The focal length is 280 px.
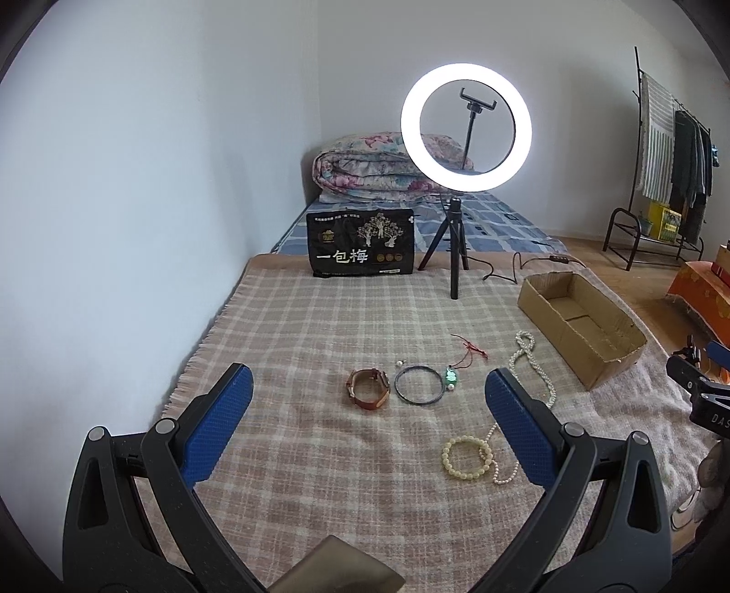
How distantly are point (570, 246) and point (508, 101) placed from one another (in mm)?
1751

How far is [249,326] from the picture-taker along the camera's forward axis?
0.48 meters

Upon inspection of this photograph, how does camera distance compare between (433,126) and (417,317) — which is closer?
(417,317)

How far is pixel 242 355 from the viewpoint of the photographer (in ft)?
1.38

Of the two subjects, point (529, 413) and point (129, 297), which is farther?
point (129, 297)

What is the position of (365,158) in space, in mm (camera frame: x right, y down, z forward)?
(-1, -574, 1156)

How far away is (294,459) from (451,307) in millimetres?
392

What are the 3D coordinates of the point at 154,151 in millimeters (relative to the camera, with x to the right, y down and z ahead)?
(-320, -207, 298)

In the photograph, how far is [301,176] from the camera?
1180mm

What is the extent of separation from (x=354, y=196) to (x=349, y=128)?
0.62 metres

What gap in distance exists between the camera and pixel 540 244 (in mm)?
843

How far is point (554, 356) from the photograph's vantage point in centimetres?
38.9

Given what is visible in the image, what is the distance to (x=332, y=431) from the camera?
31.1 cm

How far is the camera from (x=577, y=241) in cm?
171.7

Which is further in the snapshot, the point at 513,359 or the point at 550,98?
the point at 550,98

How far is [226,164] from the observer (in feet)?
1.73

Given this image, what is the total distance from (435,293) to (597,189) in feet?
6.81
